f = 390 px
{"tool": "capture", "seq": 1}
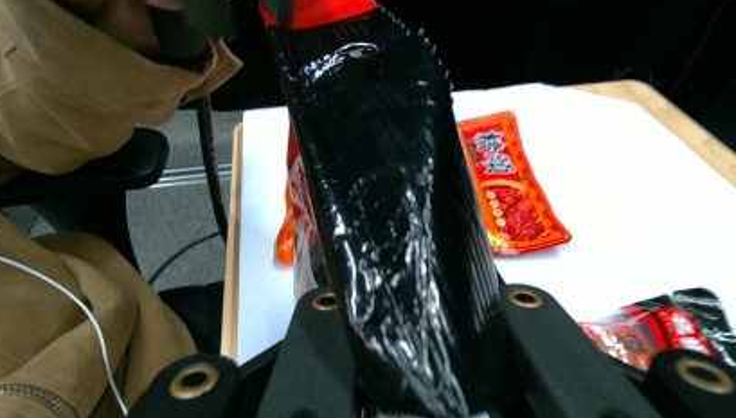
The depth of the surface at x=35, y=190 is 35.3 centimeters.
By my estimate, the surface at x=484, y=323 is 6.4 centimeters from the camera.
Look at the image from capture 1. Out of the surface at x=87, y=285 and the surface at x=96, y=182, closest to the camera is the surface at x=87, y=285.
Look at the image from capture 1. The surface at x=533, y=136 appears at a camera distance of 45.7 centimeters.
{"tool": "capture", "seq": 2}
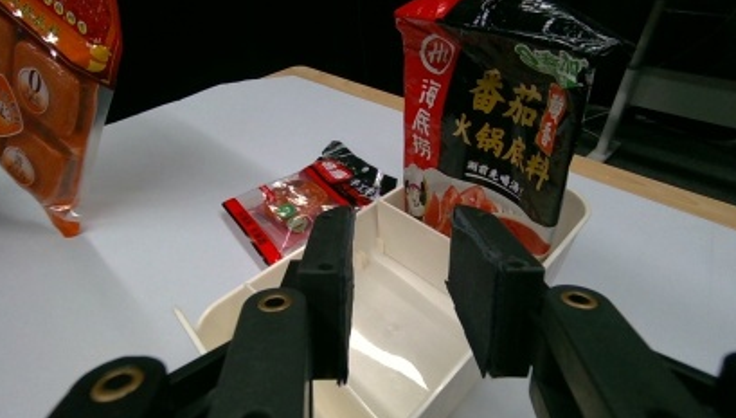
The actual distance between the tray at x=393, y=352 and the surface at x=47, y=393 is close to 23.0 centimeters.
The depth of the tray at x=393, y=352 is 26.8 centimeters.
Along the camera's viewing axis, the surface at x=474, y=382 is 23.4 centimeters out.
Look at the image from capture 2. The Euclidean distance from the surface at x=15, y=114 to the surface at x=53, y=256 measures 12.7 centimeters.
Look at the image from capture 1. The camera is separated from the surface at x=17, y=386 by 20.6 centimeters.
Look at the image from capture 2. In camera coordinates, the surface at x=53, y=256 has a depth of 35.5 centimeters.
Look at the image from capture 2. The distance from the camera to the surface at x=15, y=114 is 32.1 centimeters.
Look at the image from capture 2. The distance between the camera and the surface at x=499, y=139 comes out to 22.9 centimeters.
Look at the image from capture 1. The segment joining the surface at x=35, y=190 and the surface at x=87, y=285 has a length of 12.8 centimeters.
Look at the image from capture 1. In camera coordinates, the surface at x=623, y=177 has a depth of 41.4 centimeters.
